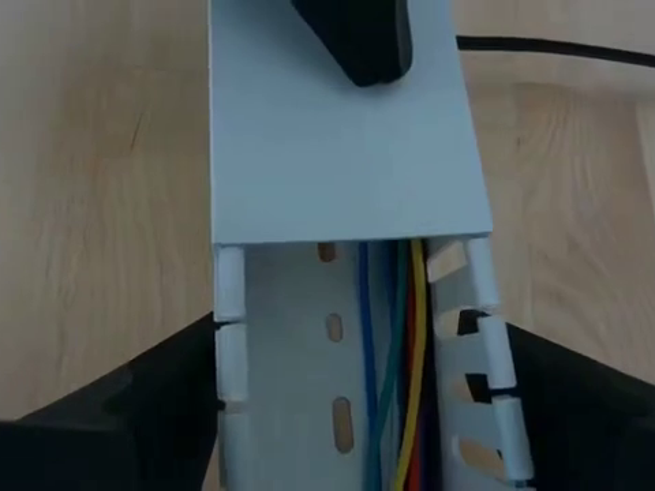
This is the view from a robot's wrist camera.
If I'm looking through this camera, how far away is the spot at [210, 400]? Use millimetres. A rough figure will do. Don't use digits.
eighty-four millimetres
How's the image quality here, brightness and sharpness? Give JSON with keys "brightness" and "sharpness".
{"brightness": "somewhat dim", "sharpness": "slightly soft"}
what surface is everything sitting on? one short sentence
It's sitting on a light wooden surface.
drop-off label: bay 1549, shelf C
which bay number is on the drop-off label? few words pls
Bay 1549
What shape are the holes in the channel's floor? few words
Elongated slots with rounded ends
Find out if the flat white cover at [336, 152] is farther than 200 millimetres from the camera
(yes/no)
no
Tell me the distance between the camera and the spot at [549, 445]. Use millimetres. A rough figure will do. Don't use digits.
seventy-five millimetres
